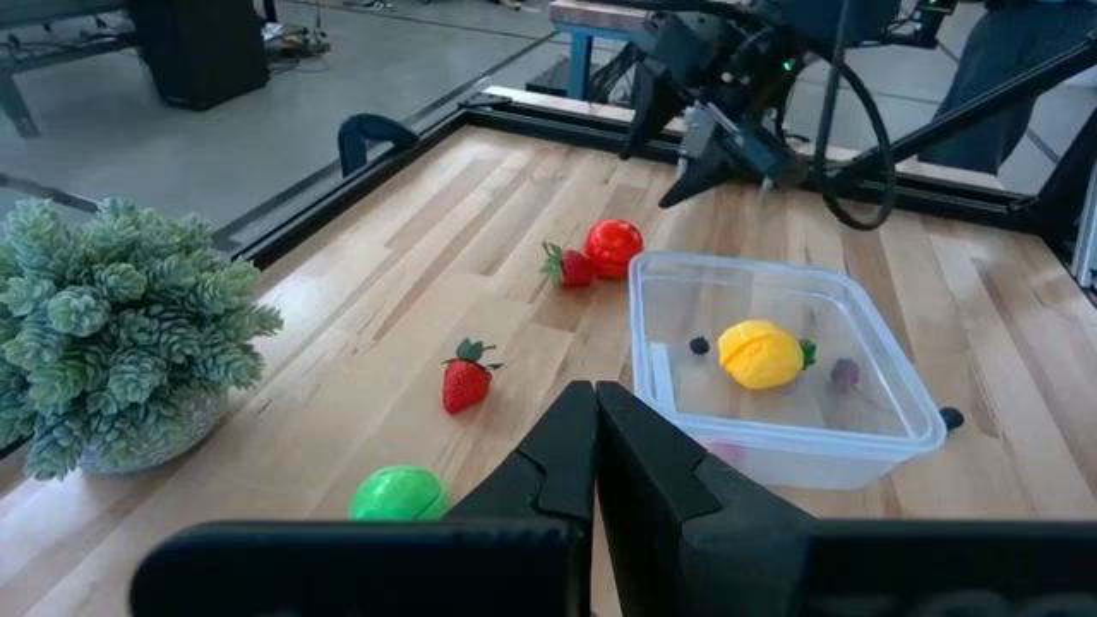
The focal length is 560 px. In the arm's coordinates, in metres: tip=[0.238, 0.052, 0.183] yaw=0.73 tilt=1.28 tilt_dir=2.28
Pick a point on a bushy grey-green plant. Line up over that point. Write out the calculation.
Bushy grey-green plant: pixel (131, 317)
Going straight down, the gripper lands: below the picture
Offset right in the picture ~ -0.203 m
Offset up in the picture ~ 0.128 m
Picture right, in the arm's axes = (cos(yaw), sin(yaw)) = (cos(0.73), sin(0.73)) = (0.745, 0.667)
Picture up, in the arm's axes = (-sin(yaw), cos(yaw)) = (-0.667, 0.745)
Move = offset right * picture right + offset up * picture up = -0.203 * (0.745, 0.667) + 0.128 * (-0.667, 0.745) = (-0.237, -0.040) m
Target = tip + move = (0.238, 0.052) + (-0.237, -0.040) = (0.001, 0.012) m
Distance to move = sqrt((-0.237)**2 + (-0.040)**2) = 0.240 m
Lined up to begin with (within 0.02 m)? 0.240 >= 0.02, so no
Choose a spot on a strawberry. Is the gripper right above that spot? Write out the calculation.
Strawberry: pixel (467, 379)
Going straight down, the gripper lands: below the picture
Offset right in the picture ~ -0.056 m
Offset up in the picture ~ 0.190 m
Picture right, in the arm's axes = (cos(yaw), sin(yaw)) = (cos(0.73), sin(0.73)) = (0.745, 0.667)
Picture up, in the arm's axes = (-sin(yaw), cos(yaw)) = (-0.667, 0.745)
Move = offset right * picture right + offset up * picture up = -0.056 * (0.745, 0.667) + 0.190 * (-0.667, 0.745) = (-0.168, 0.104) m
Target = tip + move = (0.238, 0.052) + (-0.168, 0.104) = (0.070, 0.156) m
Distance to move = sqrt((-0.168)**2 + 0.104**2) = 0.198 m
Lined up (within 0.02 m)? 0.198 >= 0.02, so no
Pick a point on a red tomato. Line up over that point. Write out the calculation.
Red tomato: pixel (614, 240)
Going straight down, the gripper lands: below the picture
Offset right in the picture ~ 0.053 m
Offset up in the picture ~ 0.350 m
Picture right, in the arm's axes = (cos(yaw), sin(yaw)) = (cos(0.73), sin(0.73)) = (0.745, 0.667)
Picture up, in the arm's axes = (-sin(yaw), cos(yaw)) = (-0.667, 0.745)
Move = offset right * picture right + offset up * picture up = 0.053 * (0.745, 0.667) + 0.350 * (-0.667, 0.745) = (-0.194, 0.296) m
Target = tip + move = (0.238, 0.052) + (-0.194, 0.296) = (0.044, 0.348) m
Distance to move = sqrt((-0.194)**2 + 0.296**2) = 0.354 m
Lined up to begin with (within 0.02 m)? 0.354 >= 0.02, so no
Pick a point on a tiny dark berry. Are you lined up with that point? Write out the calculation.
Tiny dark berry: pixel (957, 417)
Going straight down, the gripper lands: below the picture
Offset right in the picture ~ 0.285 m
Offset up in the picture ~ 0.188 m
Picture right, in the arm's axes = (cos(yaw), sin(yaw)) = (cos(0.73), sin(0.73)) = (0.745, 0.667)
Picture up, in the arm's axes = (-sin(yaw), cos(yaw)) = (-0.667, 0.745)
Move = offset right * picture right + offset up * picture up = 0.285 * (0.745, 0.667) + 0.188 * (-0.667, 0.745) = (0.087, 0.330) m
Target = tip + move = (0.238, 0.052) + (0.087, 0.330) = (0.325, 0.382) m
Distance to move = sqrt(0.087**2 + 0.330**2) = 0.341 m
Lined up (within 0.02 m)? 0.341 >= 0.02, so no
